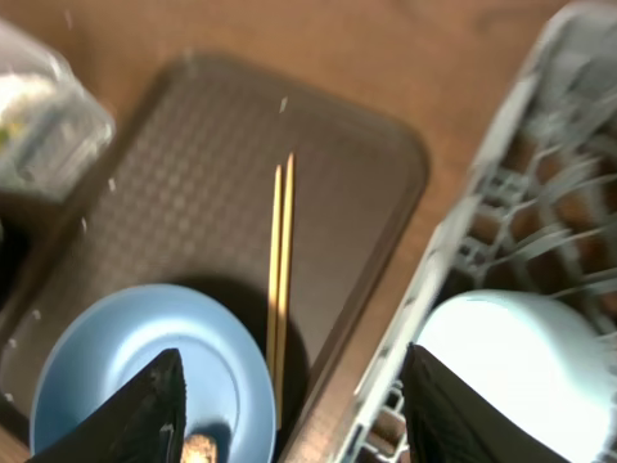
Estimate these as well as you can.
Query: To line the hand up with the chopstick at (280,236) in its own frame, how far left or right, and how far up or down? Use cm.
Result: left: 1.8, then down: 9.5
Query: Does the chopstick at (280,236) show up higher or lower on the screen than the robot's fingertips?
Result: higher
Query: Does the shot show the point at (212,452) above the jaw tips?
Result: no
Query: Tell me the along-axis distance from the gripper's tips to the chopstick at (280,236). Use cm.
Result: 27.6
